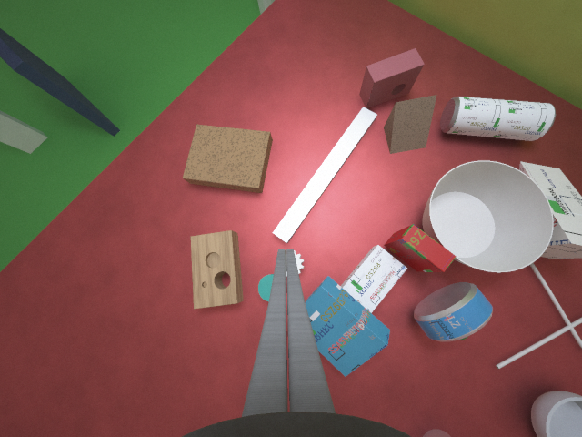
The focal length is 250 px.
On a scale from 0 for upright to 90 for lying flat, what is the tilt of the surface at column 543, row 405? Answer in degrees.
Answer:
7
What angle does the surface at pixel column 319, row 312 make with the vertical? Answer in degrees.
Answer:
57
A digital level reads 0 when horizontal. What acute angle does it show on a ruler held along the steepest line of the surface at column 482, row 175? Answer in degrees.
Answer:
75
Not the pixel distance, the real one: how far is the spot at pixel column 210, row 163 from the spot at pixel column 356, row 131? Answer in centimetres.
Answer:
24.8
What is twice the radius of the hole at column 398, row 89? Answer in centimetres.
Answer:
2.3
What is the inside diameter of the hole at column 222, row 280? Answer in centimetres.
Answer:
2.5
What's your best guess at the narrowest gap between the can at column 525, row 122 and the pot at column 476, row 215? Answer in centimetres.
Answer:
7.6
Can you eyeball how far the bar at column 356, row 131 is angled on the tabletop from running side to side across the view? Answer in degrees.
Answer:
54
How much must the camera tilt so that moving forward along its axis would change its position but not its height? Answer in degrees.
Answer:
77
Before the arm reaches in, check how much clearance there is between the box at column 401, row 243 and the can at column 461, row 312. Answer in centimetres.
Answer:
3.4
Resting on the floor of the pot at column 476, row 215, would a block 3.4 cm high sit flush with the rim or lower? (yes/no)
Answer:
yes
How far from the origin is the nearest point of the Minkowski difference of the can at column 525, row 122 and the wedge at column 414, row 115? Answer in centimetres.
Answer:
2.4
